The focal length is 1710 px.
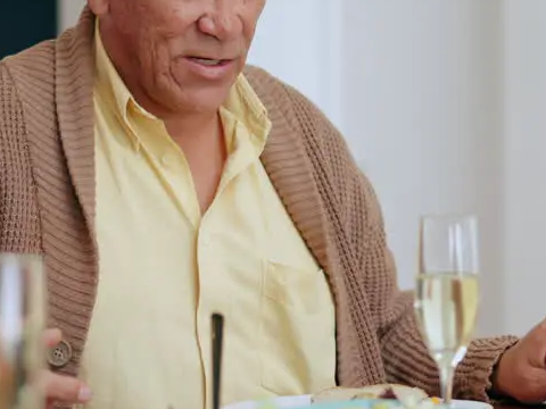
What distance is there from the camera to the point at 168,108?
2382mm

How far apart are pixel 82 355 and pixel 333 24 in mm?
2780

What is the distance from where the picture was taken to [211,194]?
7.87 feet

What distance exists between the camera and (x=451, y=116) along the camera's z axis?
4.62 m

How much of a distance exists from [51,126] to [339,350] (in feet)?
1.63

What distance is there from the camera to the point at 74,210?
2216mm

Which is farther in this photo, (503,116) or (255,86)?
(503,116)

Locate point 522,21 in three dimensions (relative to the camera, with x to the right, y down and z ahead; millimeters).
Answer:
(632, -466, 4288)

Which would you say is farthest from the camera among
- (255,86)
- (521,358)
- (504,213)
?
(504,213)

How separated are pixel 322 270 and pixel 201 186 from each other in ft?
0.68

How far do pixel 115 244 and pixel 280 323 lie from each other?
256 millimetres

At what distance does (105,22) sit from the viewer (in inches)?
95.6

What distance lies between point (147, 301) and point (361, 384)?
0.33m

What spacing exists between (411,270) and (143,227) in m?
2.67

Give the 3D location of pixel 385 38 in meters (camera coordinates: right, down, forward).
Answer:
(0.31, -0.47, 4.80)

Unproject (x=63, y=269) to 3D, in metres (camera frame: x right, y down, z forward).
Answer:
(-0.26, 0.08, 2.18)

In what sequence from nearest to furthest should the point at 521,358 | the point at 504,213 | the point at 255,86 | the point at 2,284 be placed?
the point at 2,284
the point at 521,358
the point at 255,86
the point at 504,213

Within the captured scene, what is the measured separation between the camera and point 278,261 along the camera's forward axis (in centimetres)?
238

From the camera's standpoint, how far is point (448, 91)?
4626 millimetres

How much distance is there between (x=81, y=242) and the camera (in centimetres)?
220

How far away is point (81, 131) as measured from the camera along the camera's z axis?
2.25 meters

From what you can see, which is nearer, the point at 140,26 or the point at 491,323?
the point at 140,26

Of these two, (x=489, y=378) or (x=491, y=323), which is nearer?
(x=489, y=378)
